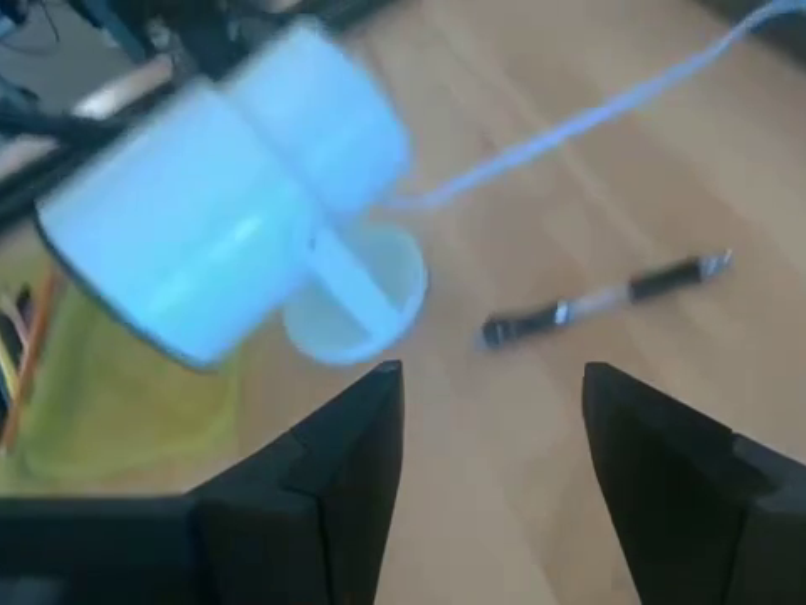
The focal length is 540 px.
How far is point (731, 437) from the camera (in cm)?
7.3
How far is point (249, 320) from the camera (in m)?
0.27
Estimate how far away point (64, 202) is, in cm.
22.3
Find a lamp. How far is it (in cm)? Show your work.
Pixel: (202, 227)
Edges: (138, 332), (402, 127)
Size in pixels = √((402 - 138)² + (332 - 127)²) = 334 px
True size ≈ 15.1 cm
Distance from the camera = focal length · true size / size in pixels = 540 · 15.1 / 334 = 24.4 cm
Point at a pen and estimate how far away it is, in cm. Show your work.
Pixel: (507, 326)
Edges: (480, 336), (731, 256)
Size in pixels = √((731 - 480)² + (336 - 256)²) = 263 px
True size ≈ 14.4 cm
Distance from the camera = focal length · true size / size in pixels = 540 · 14.4 / 263 = 29.6 cm
